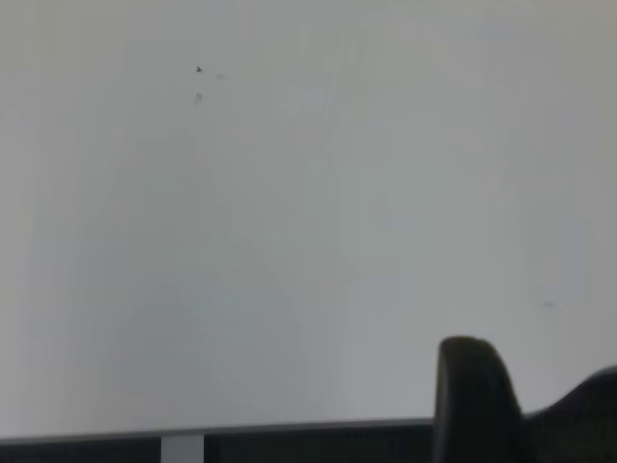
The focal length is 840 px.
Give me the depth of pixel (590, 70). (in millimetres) 569 millimetres
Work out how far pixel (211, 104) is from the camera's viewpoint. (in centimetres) 55.9 centimetres
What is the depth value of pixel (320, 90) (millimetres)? 563 millimetres
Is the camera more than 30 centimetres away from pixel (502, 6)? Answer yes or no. yes
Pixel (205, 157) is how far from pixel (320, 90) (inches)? 3.6 inches
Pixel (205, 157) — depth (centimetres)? 54.2 centimetres
